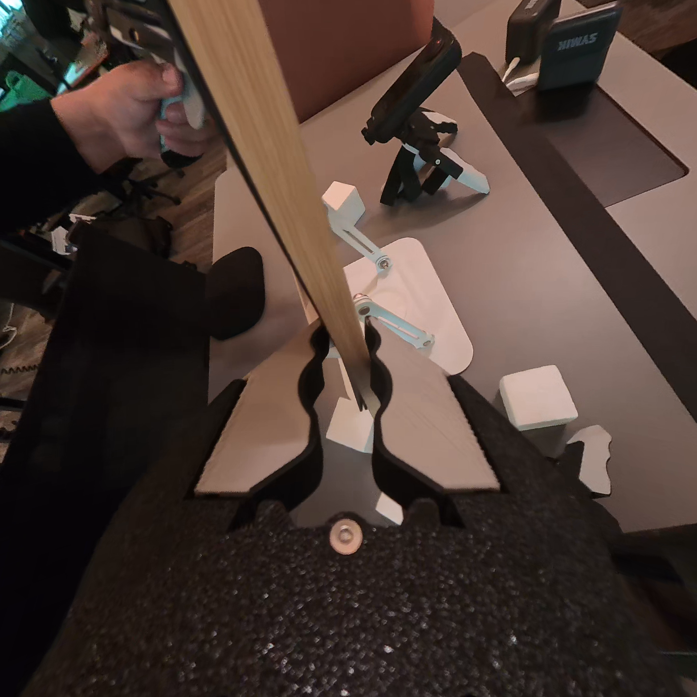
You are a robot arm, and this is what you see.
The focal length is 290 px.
**Question:** Please verify whether the lens is less than 96cm from the point at <508, 42>. (Y/N)
**Answer:** Y

**Question:** Please verify whether the lens is less than 80cm from the point at <622, 0>. (Y/N)
**Answer:** N

**Question:** Please verify whether the lens is less than 80cm from the point at <400, 131>. (Y/N)
**Answer:** Y

**Question:** Please verify whether the lens is less than 20cm from the point at <463, 356>. (Y/N)
**Answer:** N

**Question:** Please verify whether the lens is less than 20cm from the point at <84, 369>. (Y/N)
**Answer:** N

**Question:** Please verify whether the lens is less than 27cm from the point at <488, 127>. (Y/N)
**Answer:** N

